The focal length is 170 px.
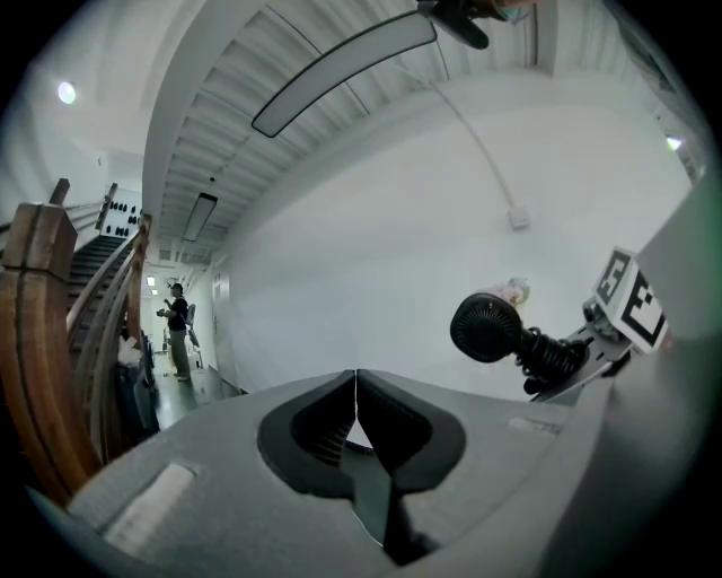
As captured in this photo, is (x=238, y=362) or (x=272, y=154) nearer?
(x=272, y=154)

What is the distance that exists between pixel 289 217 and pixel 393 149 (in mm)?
1018

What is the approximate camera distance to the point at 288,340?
4.255 ft

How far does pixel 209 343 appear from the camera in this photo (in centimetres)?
257.2

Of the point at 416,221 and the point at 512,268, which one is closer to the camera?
the point at 512,268

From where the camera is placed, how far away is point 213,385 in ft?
6.611

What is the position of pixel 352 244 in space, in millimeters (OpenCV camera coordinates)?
(-48, -260, 1038)

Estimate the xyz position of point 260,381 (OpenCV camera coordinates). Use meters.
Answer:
(-1.071, 1.018, 1.527)

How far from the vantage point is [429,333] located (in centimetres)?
77.7

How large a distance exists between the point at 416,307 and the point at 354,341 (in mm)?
420

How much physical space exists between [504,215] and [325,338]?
1238mm

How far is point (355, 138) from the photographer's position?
1.104 meters

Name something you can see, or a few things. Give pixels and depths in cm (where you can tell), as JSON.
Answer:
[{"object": "hair dryer", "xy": [502, 334], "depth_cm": 12.8}, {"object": "person", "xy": [178, 327]}]

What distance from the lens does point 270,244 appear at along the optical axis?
5.039 ft

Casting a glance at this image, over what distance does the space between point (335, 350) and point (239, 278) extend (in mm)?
1656

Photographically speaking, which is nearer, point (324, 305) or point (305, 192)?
point (324, 305)

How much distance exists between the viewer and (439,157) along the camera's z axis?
0.788 m

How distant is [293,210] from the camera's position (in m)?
1.387
